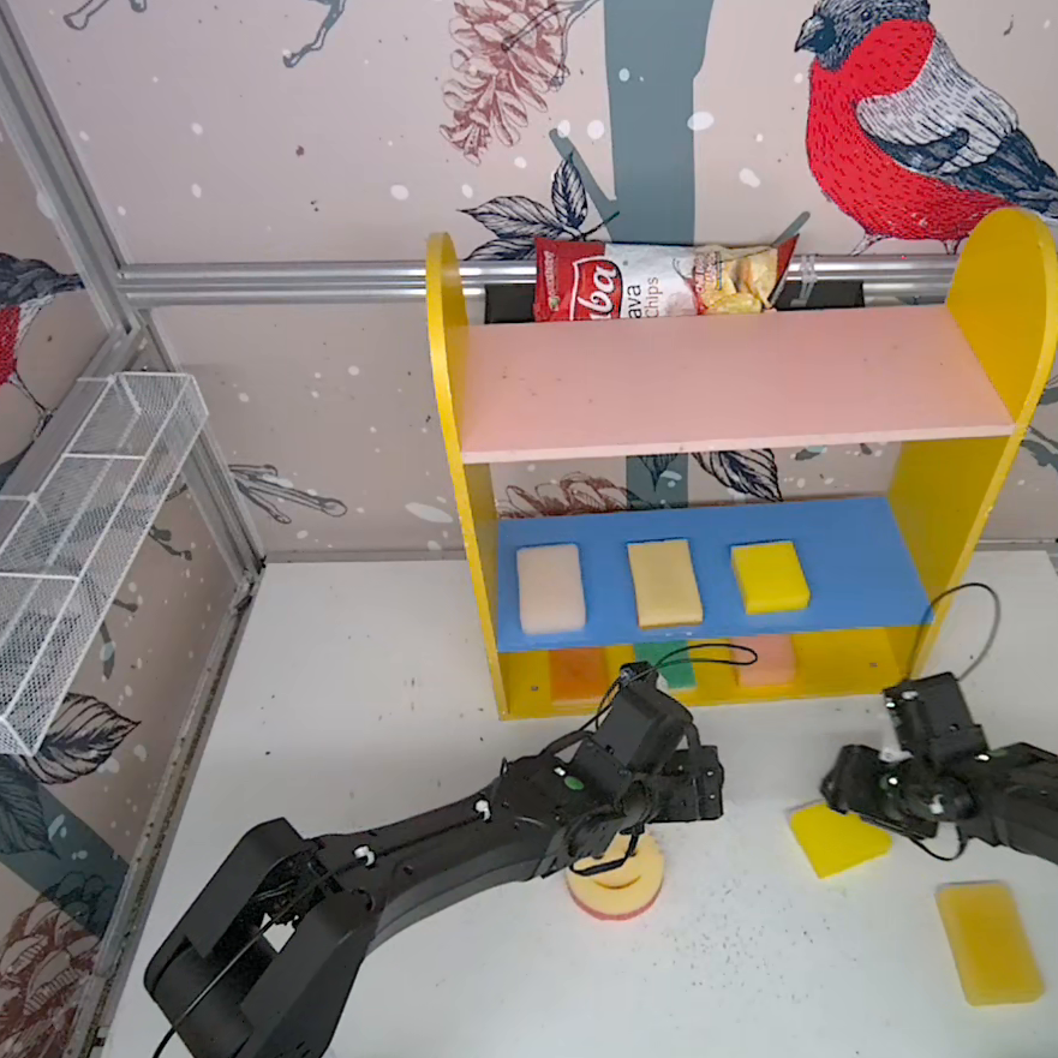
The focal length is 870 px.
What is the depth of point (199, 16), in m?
0.79
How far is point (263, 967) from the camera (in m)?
0.45
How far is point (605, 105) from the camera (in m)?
0.85
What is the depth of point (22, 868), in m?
0.81
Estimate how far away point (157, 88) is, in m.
0.81
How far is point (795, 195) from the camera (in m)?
0.92
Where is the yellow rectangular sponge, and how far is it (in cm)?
(991, 946), 87.1 cm
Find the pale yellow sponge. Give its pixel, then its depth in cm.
(668, 591), 98.0 cm
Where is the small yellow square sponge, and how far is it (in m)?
(771, 575), 0.995 m
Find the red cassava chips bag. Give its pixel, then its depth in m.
(574, 279), 0.879 m
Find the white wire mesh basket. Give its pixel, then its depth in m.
(11, 658), 0.725 m
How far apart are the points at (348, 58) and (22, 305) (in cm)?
39.1
